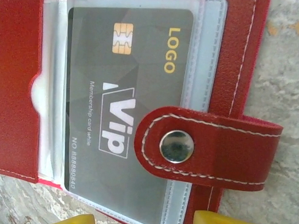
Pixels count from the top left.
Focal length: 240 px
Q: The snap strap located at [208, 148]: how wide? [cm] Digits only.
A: 2.3
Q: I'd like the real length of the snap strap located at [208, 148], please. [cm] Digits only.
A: 4.4
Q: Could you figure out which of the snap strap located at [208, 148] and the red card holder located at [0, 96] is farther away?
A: red card holder
